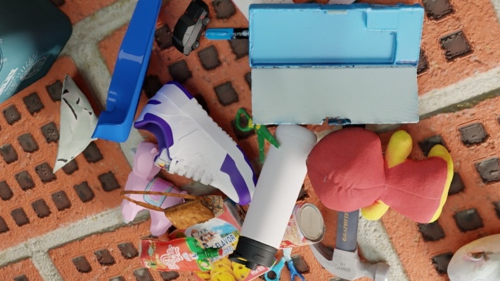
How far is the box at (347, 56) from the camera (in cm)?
92.4
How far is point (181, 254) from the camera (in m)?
1.11
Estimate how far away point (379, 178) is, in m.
0.90
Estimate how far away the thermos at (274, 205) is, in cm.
101.3
